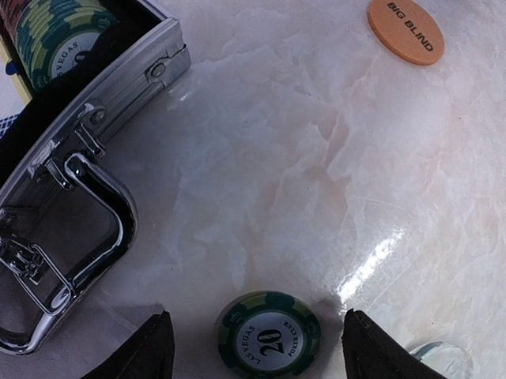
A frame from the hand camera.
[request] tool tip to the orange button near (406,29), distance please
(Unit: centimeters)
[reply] Approximately 15.9 centimeters.
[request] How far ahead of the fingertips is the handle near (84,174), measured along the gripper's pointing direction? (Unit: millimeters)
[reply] The handle near (84,174): 8 millimeters.
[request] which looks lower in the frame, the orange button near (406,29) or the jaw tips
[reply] In the frame, the jaw tips appear lower than the orange button near (406,29).
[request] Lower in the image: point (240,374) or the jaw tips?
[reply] Point (240,374) is lower in the image.
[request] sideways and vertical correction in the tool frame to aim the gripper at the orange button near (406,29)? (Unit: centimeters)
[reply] Move the gripper 8.0 centimeters right and 11.3 centimeters up.
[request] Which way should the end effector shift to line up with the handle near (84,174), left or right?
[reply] Easy: left.
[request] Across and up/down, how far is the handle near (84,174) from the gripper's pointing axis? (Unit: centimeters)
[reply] The sideways and vertical offset from the gripper's axis to the handle near (84,174) is 5.4 centimeters left and 5.8 centimeters up.
